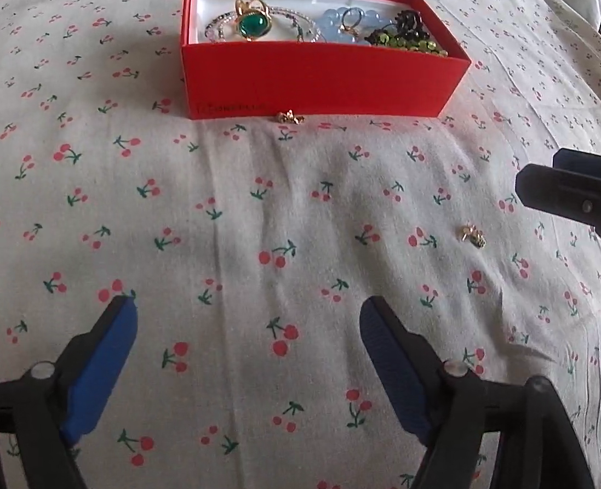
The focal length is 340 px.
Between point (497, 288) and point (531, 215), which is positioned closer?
point (497, 288)

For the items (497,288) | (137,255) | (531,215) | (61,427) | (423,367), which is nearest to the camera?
(61,427)

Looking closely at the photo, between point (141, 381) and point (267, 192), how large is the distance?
10.8 cm

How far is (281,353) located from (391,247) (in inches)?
2.99

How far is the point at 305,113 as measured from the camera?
0.653 ft

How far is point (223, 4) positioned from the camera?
17.9 centimetres

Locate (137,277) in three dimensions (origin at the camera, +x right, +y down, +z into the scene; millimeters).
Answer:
(-72, 16, 138)

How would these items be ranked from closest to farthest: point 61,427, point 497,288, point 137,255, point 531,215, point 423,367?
1. point 61,427
2. point 423,367
3. point 137,255
4. point 497,288
5. point 531,215

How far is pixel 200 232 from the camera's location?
0.499 ft

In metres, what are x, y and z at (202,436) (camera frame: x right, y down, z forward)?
(-0.035, 0.077, 0.114)

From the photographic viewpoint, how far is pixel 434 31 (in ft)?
0.643

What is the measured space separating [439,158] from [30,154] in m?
0.252

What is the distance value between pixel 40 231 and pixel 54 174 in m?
0.034

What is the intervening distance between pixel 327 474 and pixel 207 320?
85 mm

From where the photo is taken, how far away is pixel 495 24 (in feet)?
1.058

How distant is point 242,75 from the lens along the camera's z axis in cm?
16.0

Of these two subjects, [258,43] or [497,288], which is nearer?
[258,43]

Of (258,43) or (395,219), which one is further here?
(395,219)

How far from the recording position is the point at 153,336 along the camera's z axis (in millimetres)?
129

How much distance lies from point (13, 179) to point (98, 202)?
0.064 metres

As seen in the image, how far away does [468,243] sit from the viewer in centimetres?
17.8

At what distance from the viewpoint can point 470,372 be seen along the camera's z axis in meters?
0.078

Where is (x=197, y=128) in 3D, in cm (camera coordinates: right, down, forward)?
(-5.8, -6.6, 17.7)
